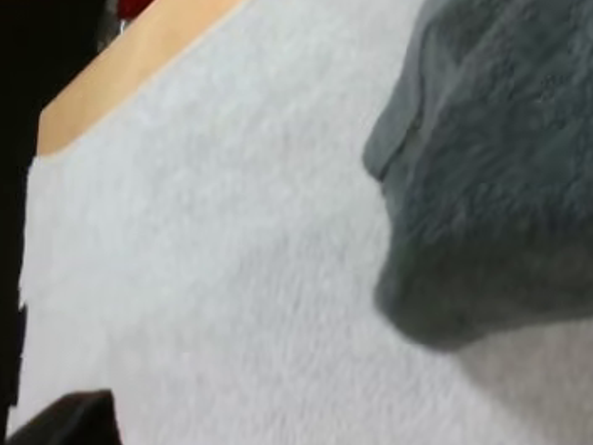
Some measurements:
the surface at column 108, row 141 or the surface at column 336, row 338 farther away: The surface at column 108, row 141
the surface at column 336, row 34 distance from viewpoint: 41.0 centimetres
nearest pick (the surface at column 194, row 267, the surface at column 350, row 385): The surface at column 350, row 385
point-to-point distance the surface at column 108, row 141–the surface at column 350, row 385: 30.6 centimetres
